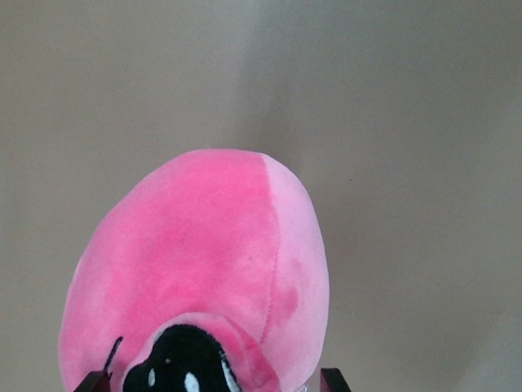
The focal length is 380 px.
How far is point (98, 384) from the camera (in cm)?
14.0
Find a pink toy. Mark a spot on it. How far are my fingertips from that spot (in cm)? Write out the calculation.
Where the fingertips would meet: at (214, 377), depth ≈ 16.4 cm
Pink toy: at (199, 283), depth ≈ 15.2 cm
Forward = object depth - fingertip depth = 15.2 - 16.4 = -1.2 cm
Right of the fingertips ≈ -0.5 cm
Down from the fingertips ≈ -4.2 cm
Straight-line distance = sqrt(forward^2 + right^2 + down^2) = sqrt((-1.2)^2 + (-0.5)^2 + (-4.2)^2) = 4.4 cm
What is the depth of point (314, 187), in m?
0.514
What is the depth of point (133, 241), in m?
0.168
